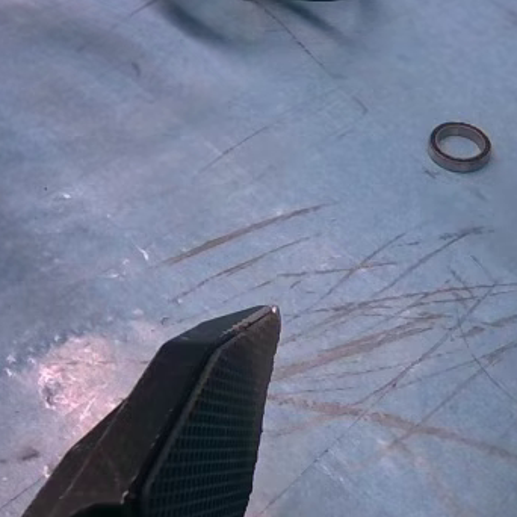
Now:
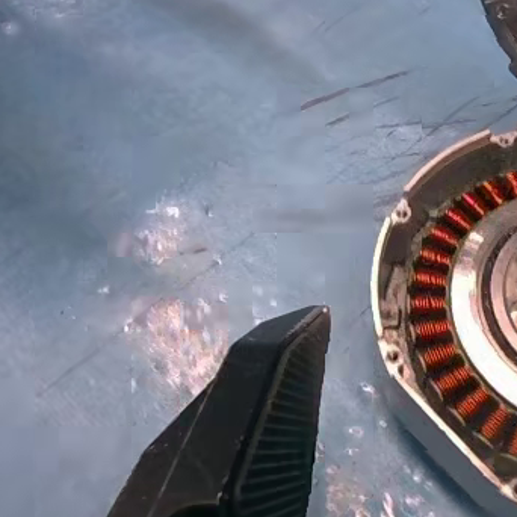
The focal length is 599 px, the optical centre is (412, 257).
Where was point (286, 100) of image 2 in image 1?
[168, 245]
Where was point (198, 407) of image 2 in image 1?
on the gripper
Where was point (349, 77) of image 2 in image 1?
[249, 216]
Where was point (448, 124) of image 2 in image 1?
[363, 274]
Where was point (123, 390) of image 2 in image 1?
out of view
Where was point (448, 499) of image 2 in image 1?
out of view
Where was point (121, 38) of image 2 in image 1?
out of view
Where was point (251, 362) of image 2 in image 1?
on the gripper
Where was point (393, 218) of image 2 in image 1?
moved
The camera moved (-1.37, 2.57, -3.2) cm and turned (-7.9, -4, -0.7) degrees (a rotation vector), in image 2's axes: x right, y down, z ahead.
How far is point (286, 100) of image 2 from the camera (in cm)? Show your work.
Match in image 1: (168, 245)
Lens distortion: small
Without the rotation = (168, 245) rotated by (7.9, 4, 0.7) degrees = (213, 160)
Parallax in x = 213 − 286 = -73 px
Pixels from centre = 213 − 412 = -199 px
Depth = (focal length × move right − pixels from centre × move ahead) / parallax = (599 × (-1.37) − (-199) × (-3.2)) / (-73) = (-820.63 − 636.8) / (-73) = -1457.43 / (-73) = 20.0 cm
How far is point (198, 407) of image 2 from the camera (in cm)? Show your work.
Match in image 1: it moves with the camera, so can't triangulate
Depth ≈ 7.3 cm
